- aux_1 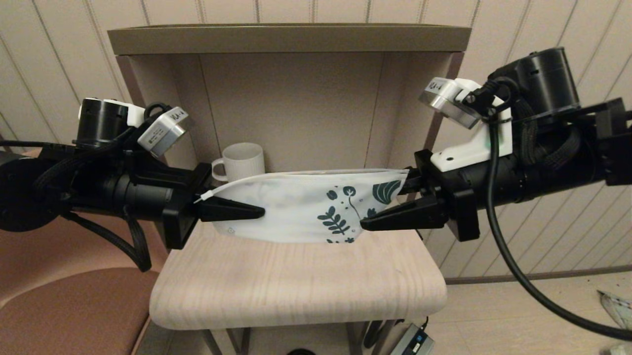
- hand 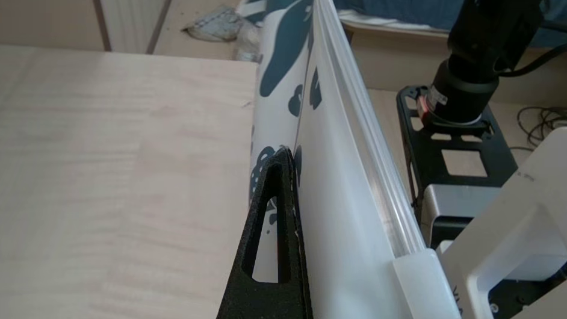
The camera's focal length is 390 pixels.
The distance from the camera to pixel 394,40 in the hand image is 140.4 centimeters.
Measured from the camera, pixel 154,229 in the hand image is 27.3 centimeters away.
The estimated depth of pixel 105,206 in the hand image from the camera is 28.0 centimeters.
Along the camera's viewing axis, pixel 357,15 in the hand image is 130.7 centimeters out.
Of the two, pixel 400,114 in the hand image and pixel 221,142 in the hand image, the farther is pixel 400,114 in the hand image.
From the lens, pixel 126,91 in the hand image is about 36.7 centimeters away.
